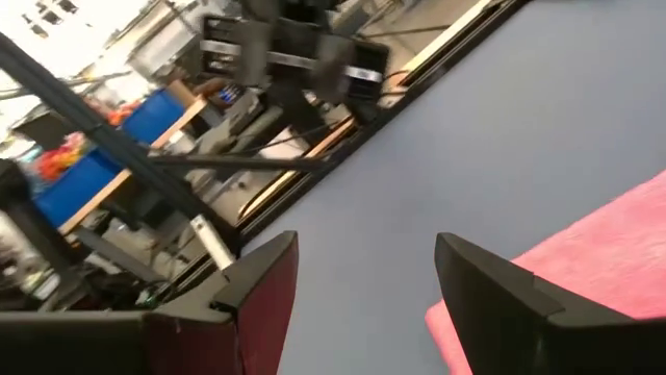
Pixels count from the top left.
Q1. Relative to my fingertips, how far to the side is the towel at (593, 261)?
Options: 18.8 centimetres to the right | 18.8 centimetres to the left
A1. 18.8 centimetres to the right

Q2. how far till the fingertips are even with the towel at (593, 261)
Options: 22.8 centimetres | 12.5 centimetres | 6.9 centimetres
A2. 12.5 centimetres

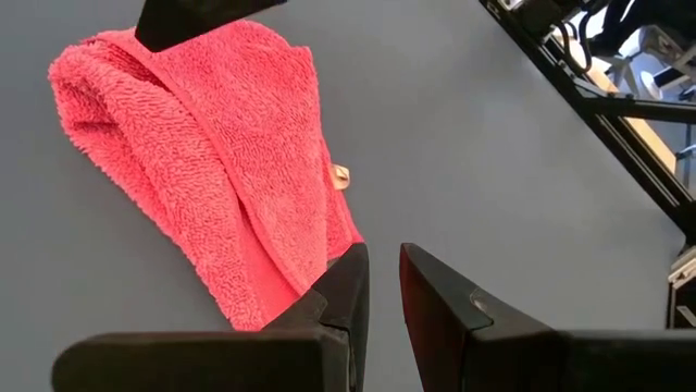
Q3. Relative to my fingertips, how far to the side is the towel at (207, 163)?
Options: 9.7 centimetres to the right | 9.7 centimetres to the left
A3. 9.7 centimetres to the left

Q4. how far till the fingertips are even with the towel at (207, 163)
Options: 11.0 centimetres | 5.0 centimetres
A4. 11.0 centimetres

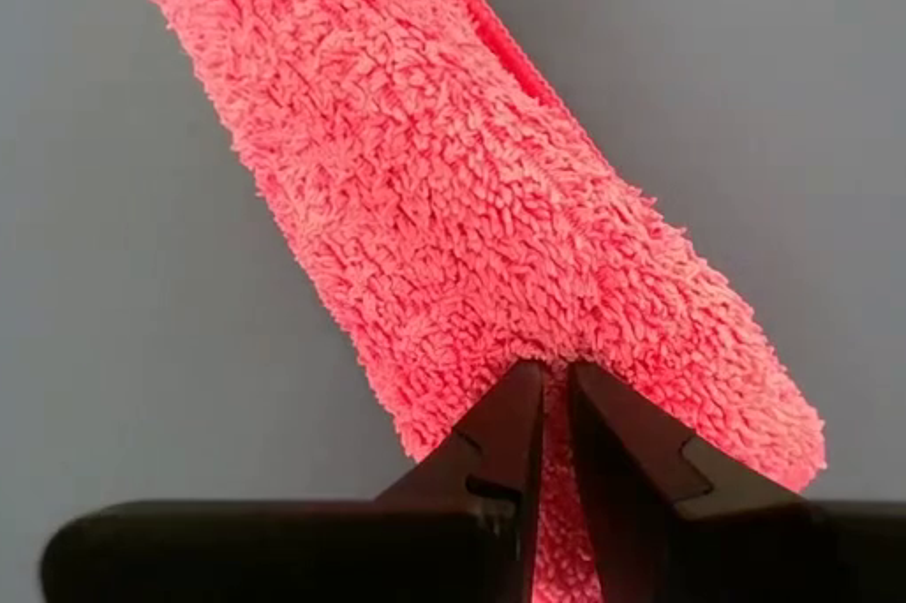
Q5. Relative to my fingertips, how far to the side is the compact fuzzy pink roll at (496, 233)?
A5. 1.1 centimetres to the left

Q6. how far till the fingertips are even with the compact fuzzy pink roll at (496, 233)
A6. 1.0 centimetres

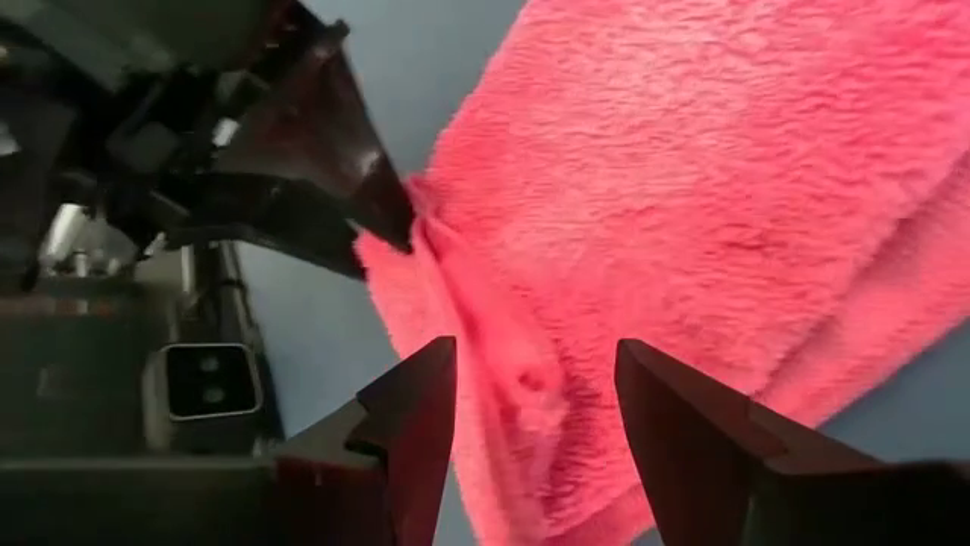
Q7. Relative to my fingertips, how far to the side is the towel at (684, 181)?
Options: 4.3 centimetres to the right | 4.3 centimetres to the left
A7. 4.3 centimetres to the right

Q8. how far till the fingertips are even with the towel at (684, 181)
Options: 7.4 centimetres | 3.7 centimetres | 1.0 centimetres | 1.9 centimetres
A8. 3.7 centimetres

